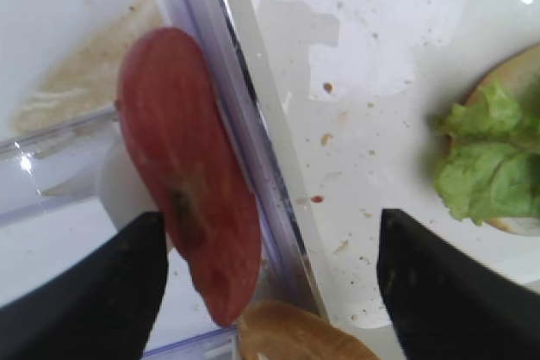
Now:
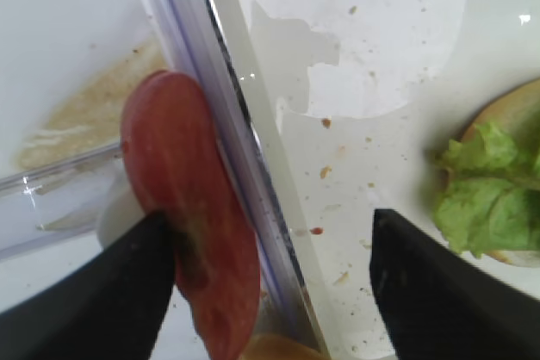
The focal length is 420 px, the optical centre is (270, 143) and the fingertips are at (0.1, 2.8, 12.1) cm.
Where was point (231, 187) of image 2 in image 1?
[231, 149]
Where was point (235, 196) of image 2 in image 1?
[235, 158]
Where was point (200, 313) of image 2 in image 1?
[198, 271]
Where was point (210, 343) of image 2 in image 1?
[210, 300]
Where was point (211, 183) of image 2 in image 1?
[211, 141]
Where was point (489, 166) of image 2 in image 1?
[493, 130]
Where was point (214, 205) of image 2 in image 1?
[212, 165]
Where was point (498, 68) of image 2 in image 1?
[503, 31]
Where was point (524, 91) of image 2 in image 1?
[531, 55]
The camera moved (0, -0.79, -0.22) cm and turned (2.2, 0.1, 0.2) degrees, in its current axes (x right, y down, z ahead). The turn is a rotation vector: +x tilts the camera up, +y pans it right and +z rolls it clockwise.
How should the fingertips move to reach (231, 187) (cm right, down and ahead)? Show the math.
Match in image 1: (231, 149)
Lens distortion: small
Without the rotation = (231, 149) rotated by (-2.2, -0.1, -0.2) degrees = (230, 165)
Shift in y = 165 - 187 = -22 px
Pixels from centre = 165 - 143 = 22 px
Depth = (focal length · move down - pixels from centre · move ahead) / shift = (420 · (-0.79) - 22 · (-0.22)) / (-22) = (-331.8 - (-4.84)) / (-22) = -326.96 / (-22) = 14.9 cm
Right of the camera = (x - centre x) · depth / focal length = (231 - 270) · 14.9 / 420 = -1.4 cm
Down from the camera = (y - centre y) · depth / focal length = (187 - 143) · 14.9 / 420 = 1.6 cm
From the fingertips = (right, down, depth) - fingertips = (-1.4, 1.6, 14.9) - (0.1, 2.8, 12.1) = (-1.5, -1.2, 2.8) cm
Between the fingers? no
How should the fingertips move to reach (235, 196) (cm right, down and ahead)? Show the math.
Match in image 1: (235, 158)
Lens distortion: small
Without the rotation = (235, 158) rotated by (-2.2, -0.1, -0.2) degrees = (234, 174)
Shift in y = 174 - 196 = -22 px
Pixels from centre = 174 - 143 = 31 px
Depth = (focal length · move down - pixels from centre · move ahead) / shift = (420 · (-0.79) - 31 · (-0.22)) / (-22) = (-331.8 - (-6.82)) / (-22) = -324.98 / (-22) = 14.8 cm
Right of the camera = (x - centre x) · depth / focal length = (235 - 270) · 14.8 / 420 = -1.2 cm
Down from the camera = (y - centre y) · depth / focal length = (196 - 143) · 14.8 / 420 = 1.9 cm
From the fingertips = (right, down, depth) - fingertips = (-1.2, 1.9, 14.8) - (0.1, 2.8, 12.1) = (-1.3, -0.9, 2.7) cm
Between the fingers? no
